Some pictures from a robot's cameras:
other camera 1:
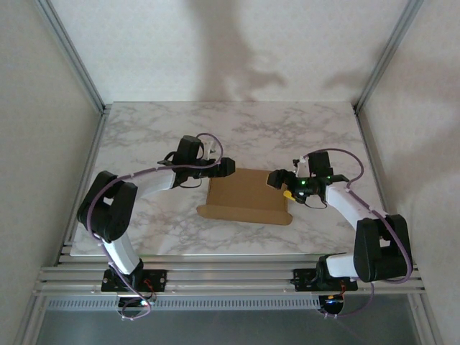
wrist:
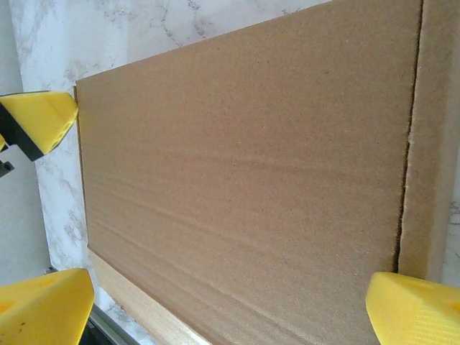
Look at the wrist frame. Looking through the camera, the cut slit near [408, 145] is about 8.5 centimetres away.
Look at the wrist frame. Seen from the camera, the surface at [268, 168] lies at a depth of 12.4 centimetres.
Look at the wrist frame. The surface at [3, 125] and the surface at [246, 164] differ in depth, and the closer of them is the surface at [246, 164].
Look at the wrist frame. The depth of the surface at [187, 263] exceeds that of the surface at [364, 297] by 7.5 centimetres.
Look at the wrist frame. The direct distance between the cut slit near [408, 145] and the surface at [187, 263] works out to 13.7 centimetres.
